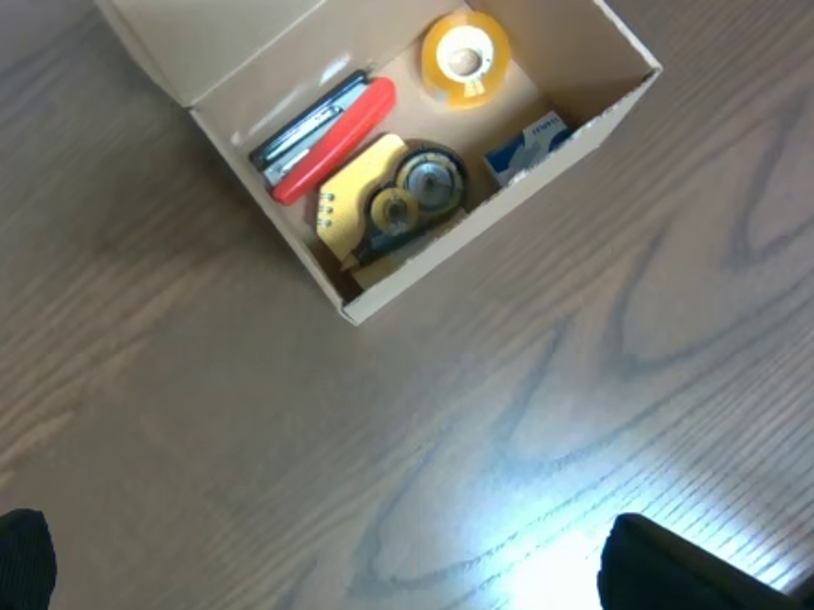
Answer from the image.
[request] With the least rotation, the arm should get the box at (x=245, y=58) off the edge of the image. Should the camera yaw left or right? Format: JSON
[reply] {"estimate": "right"}
[request] Poking the box at (x=245, y=58) so it moves toward the image's vertical centre line: right or left side? Format: JSON
[reply] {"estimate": "left"}
